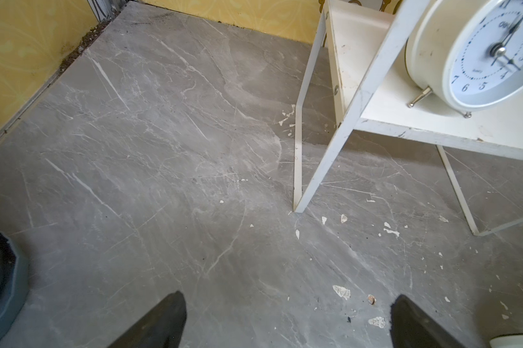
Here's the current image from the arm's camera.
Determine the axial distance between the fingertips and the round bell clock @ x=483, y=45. 10.3 centimeters.
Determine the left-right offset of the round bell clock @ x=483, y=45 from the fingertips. Right: 13.2 centimeters.
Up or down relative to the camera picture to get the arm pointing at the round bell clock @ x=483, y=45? Up.
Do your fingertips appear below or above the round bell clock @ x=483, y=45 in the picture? Below.
